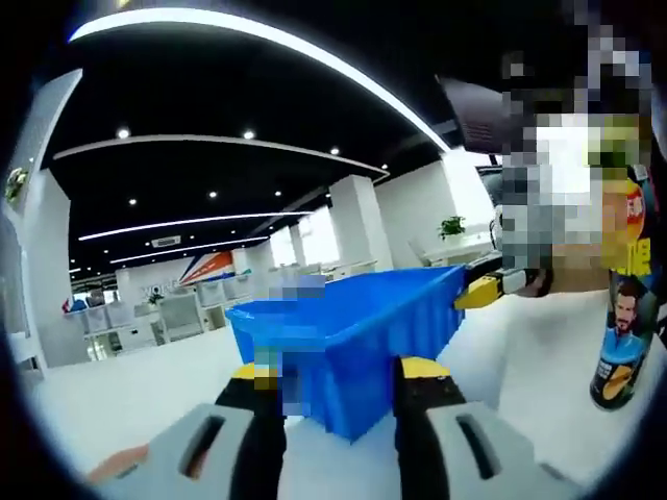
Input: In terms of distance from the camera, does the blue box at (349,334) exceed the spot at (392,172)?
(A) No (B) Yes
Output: A
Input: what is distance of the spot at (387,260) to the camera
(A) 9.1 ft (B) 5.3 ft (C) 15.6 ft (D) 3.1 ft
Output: C
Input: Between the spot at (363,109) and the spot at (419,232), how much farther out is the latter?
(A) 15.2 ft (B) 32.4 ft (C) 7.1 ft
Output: C
